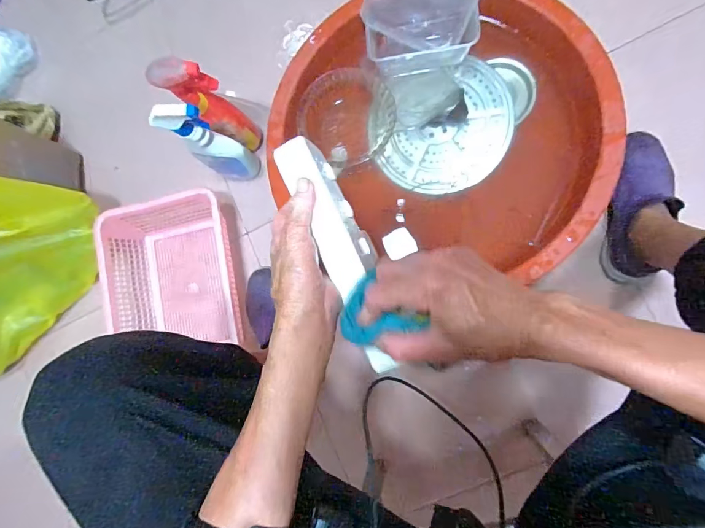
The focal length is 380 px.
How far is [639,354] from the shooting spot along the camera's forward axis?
0.223 m

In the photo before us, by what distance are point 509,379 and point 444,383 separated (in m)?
0.109

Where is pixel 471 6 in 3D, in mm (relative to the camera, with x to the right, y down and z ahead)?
(185, -399, 583)

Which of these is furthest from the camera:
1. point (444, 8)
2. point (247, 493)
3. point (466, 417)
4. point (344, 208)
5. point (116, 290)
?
point (116, 290)

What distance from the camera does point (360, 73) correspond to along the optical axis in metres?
0.657

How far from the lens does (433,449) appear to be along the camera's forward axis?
0.666m

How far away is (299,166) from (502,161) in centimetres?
44.4

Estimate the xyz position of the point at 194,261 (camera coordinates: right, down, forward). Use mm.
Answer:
(-330, -5, 790)

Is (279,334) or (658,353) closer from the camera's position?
(658,353)

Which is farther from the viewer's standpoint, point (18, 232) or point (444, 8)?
point (18, 232)

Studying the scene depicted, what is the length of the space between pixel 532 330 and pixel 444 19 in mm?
560

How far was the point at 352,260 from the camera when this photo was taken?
33.3 centimetres

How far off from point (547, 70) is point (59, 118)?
1046 mm

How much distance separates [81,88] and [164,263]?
1.786ft

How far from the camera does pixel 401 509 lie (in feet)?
2.090

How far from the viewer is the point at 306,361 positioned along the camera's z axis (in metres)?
0.291

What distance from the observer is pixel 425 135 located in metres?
0.678

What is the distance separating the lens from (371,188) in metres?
0.692

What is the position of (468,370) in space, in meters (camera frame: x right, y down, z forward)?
(0.205, 0.188, 0.665)

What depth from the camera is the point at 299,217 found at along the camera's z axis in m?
0.318

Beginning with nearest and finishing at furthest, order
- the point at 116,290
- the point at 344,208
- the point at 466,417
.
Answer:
the point at 344,208 → the point at 466,417 → the point at 116,290

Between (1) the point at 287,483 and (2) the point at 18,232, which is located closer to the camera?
(1) the point at 287,483

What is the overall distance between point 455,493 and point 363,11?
2.644 feet
